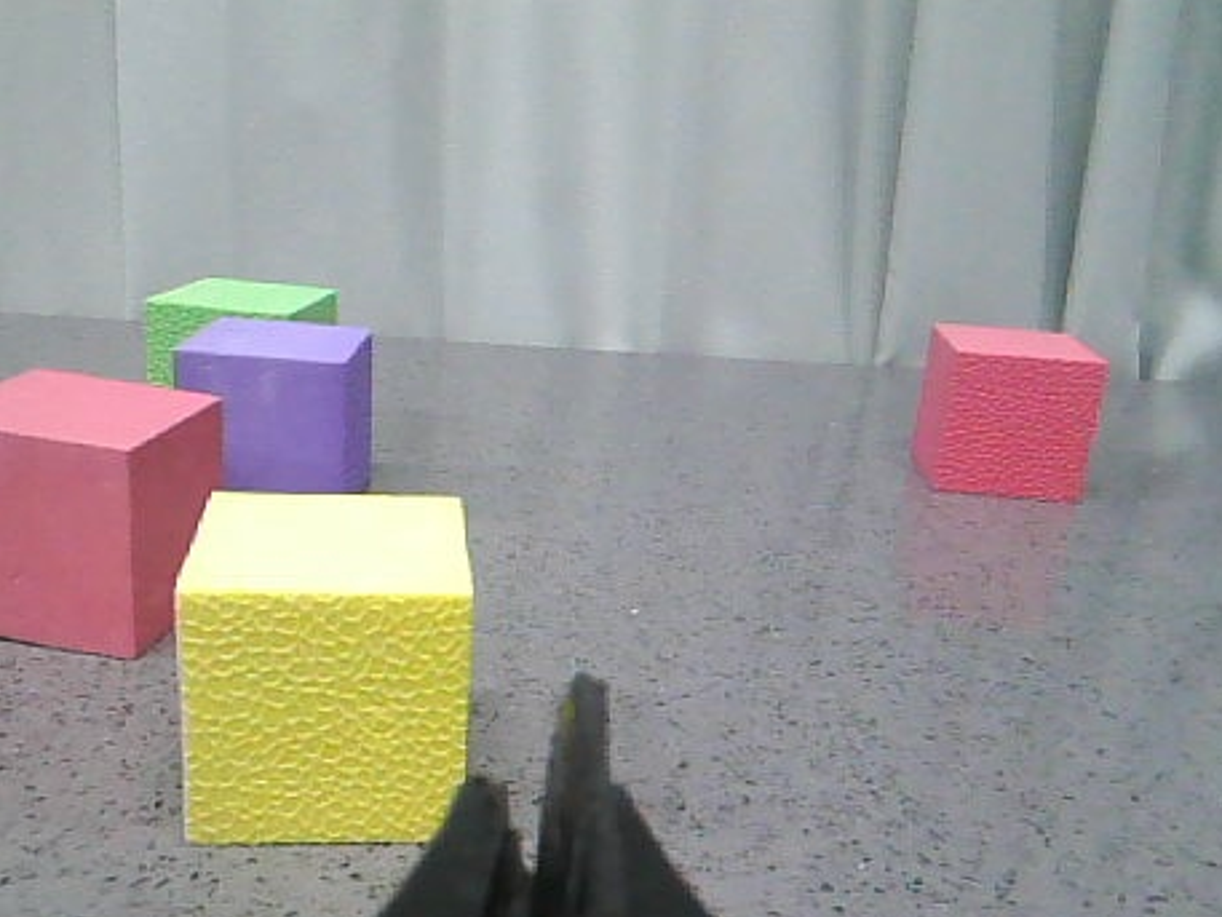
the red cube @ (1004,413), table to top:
0.060 meters
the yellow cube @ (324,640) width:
0.058 meters
